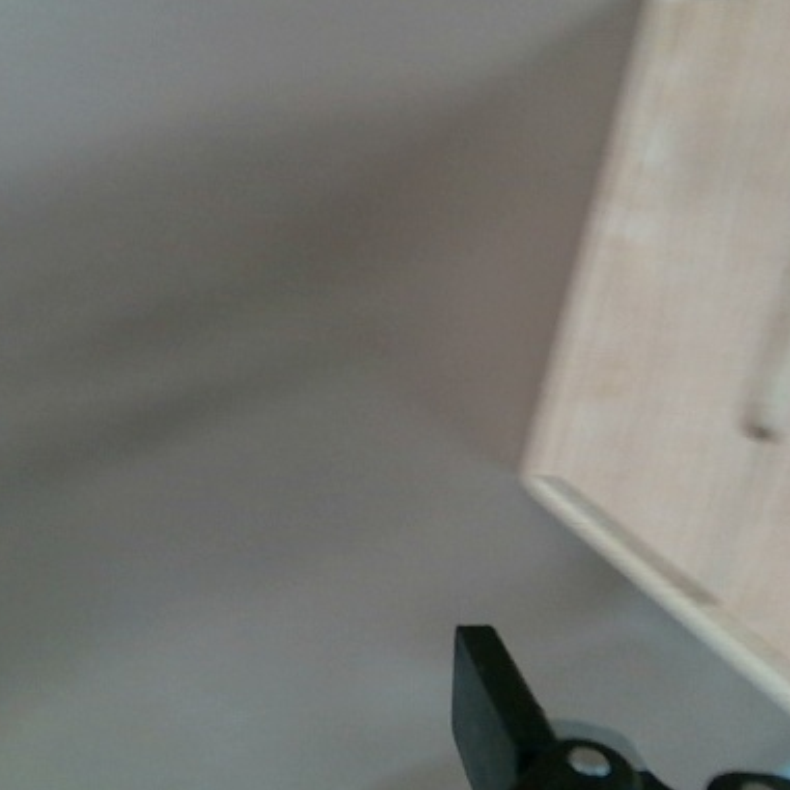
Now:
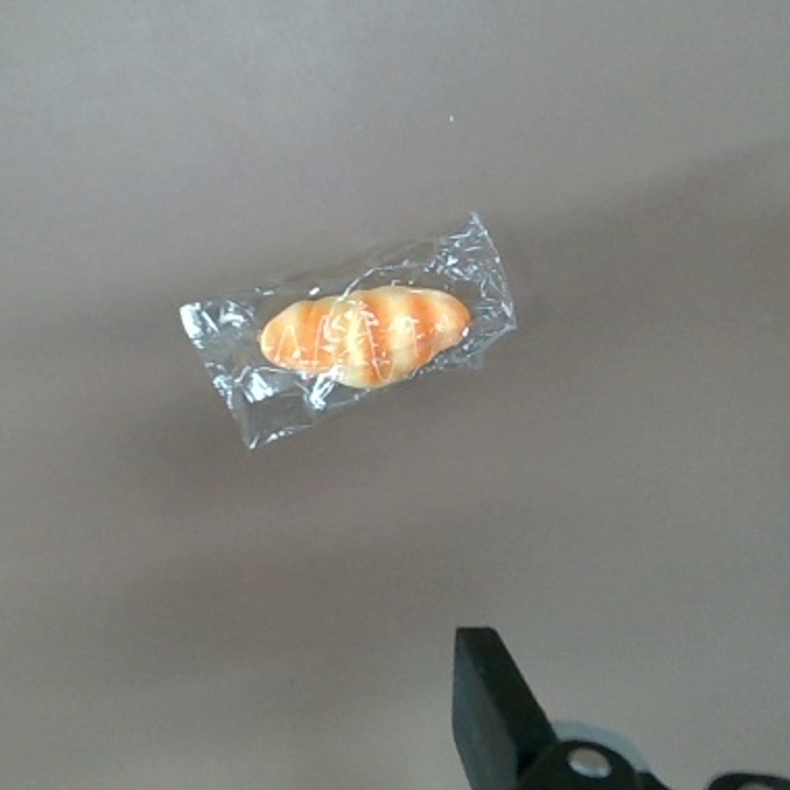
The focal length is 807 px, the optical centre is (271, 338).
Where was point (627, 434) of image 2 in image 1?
[94, 449]
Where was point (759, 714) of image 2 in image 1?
[313, 695]
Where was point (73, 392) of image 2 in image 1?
out of view
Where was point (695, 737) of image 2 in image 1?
[253, 734]
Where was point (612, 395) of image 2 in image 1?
[63, 407]
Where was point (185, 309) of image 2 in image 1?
out of view
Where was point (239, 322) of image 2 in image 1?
out of view
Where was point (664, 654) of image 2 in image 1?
[199, 666]
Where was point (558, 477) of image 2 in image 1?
[22, 512]
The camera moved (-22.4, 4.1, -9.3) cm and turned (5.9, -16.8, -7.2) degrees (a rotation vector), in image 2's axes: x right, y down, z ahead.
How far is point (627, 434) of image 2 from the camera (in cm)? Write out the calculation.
In image 1: (94, 449)
Lens distortion: small
Without the rotation = (94, 449) rotated by (-5.9, 16.8, 7.2) degrees = (314, 524)
Disparity in x = 314 - 627 = -313 px
Pixels from centre = 314 - 271 = 43 px
Depth = (focal length * move right - pixels from centre * move ahead) / disparity = (807 * (-22.4) - 43 * (-9.3)) / (-313) = (-18076.8 - (-399.9)) / (-313) = -17676.9 / (-313) = 56.5 cm
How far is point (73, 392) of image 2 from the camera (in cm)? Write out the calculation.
In image 1: out of view, so can't triangulate
Depth by eye ~ 54.5 cm
